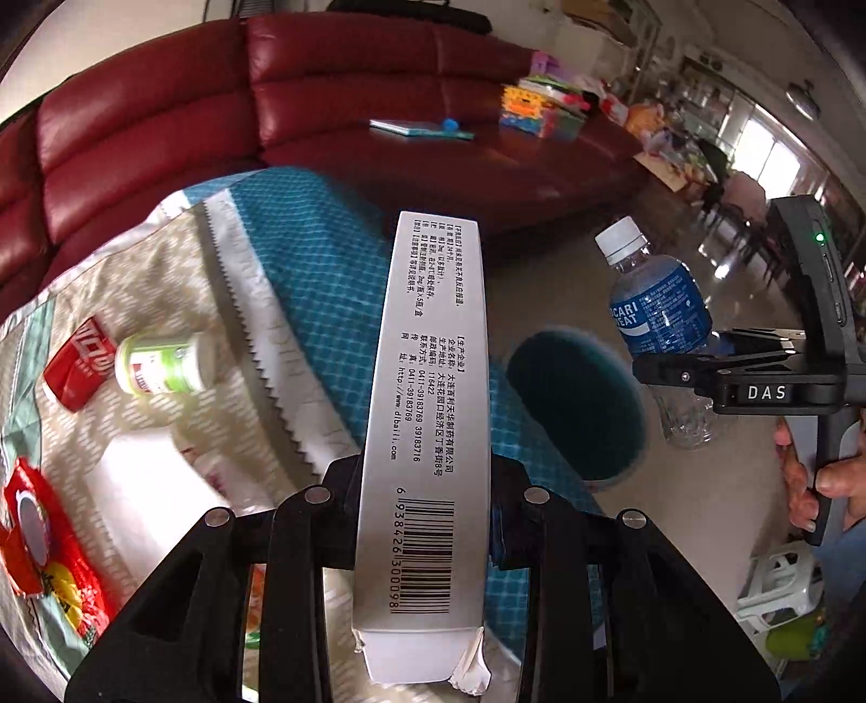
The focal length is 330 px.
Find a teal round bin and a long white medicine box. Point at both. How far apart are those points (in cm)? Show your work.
Teal round bin: at (579, 400), depth ~ 49.7 cm
Long white medicine box: at (428, 411), depth ~ 8.8 cm
Offset in the image plane ~ 26.2 cm
Depth offset = 49.7 - 8.8 = 40.9 cm
Straight-line distance = sqrt(offset in the image plane**2 + depth offset**2) = sqrt(26.2**2 + 40.9**2) = 48.6 cm
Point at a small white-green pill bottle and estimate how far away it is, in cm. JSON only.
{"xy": [163, 364], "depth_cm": 20.6}
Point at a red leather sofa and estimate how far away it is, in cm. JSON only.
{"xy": [217, 103], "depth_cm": 61.2}
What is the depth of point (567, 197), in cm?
92.3
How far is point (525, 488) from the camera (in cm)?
8.5
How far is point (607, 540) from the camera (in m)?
0.064
